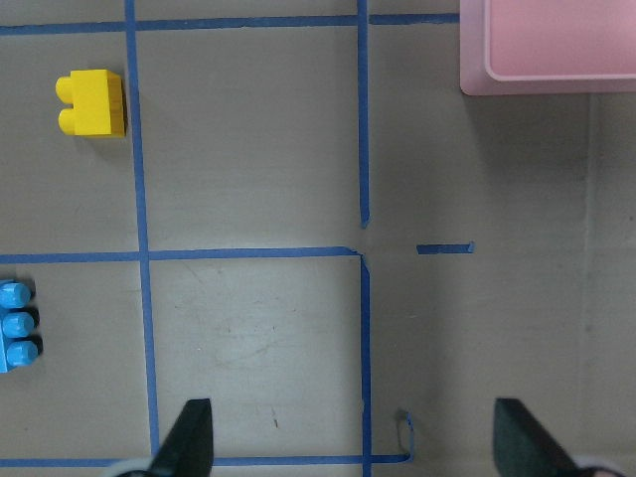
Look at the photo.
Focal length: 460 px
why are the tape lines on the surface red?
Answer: they aren't red, the tape lines are blue.
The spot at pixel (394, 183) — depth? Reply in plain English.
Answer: The distance between the lens and the spot at pixel (394, 183) is 492 mm.
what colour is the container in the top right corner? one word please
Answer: pink
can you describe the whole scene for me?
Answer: a greyish surface is marked with strips of blue tape that form a rough grid. a yellow toy block sits at the upper left, a blue one is partly cut off at the left edge, and part of a pink container shows in the top right corner. two dark gripper fingers poke in at the bottom.
